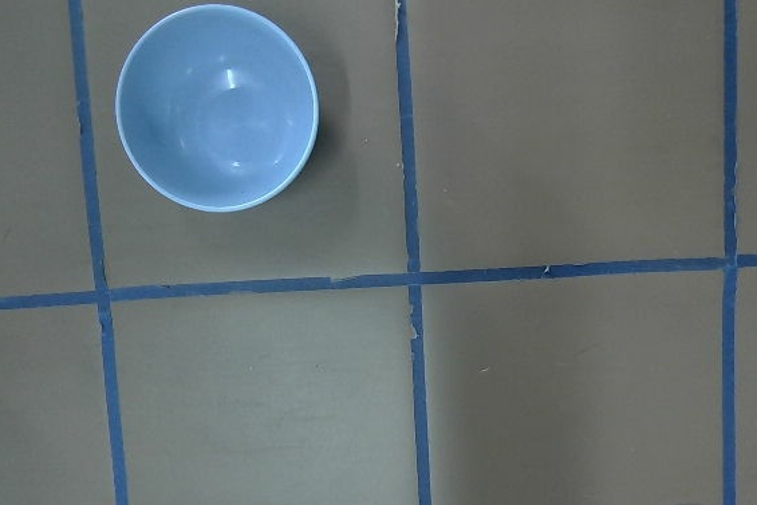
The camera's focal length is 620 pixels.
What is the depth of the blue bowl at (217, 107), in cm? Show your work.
True size ≈ 13.6 cm
Edge pixels: (145, 180), (289, 36)
Apparent size = sqrt((289 - 145)^2 + (180 - 36)^2) = 204 px
Distance = focal length * true size / apparent size = 620 * 13.6 / 204 = 41.3 cm
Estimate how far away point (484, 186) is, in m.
0.471
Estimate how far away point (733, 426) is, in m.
0.486
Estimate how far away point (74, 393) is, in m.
0.489
